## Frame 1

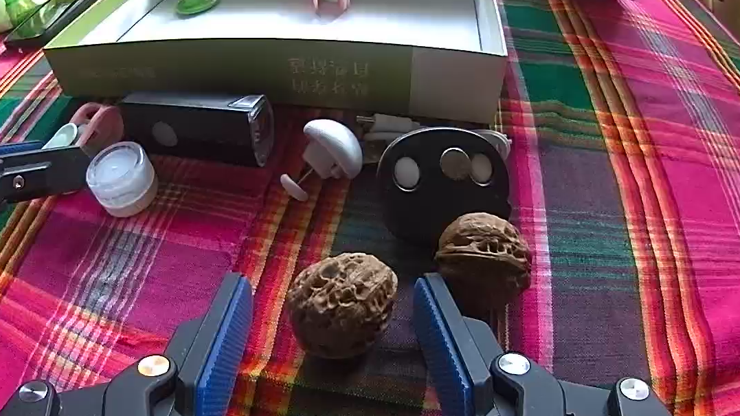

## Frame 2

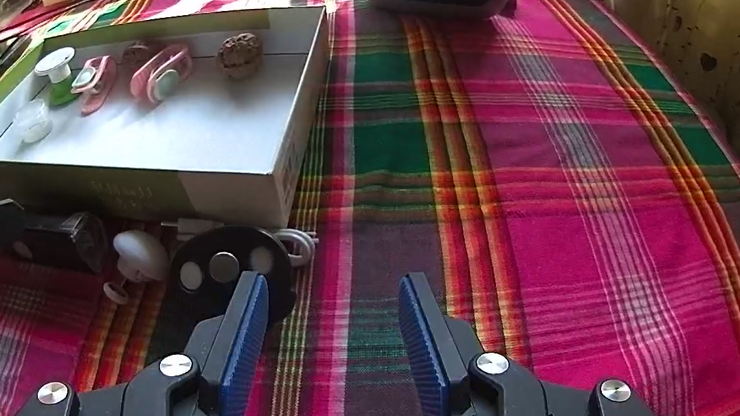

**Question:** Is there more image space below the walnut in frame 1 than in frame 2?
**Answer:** no

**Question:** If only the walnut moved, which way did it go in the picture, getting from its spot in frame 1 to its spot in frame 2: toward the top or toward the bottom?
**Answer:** toward the top

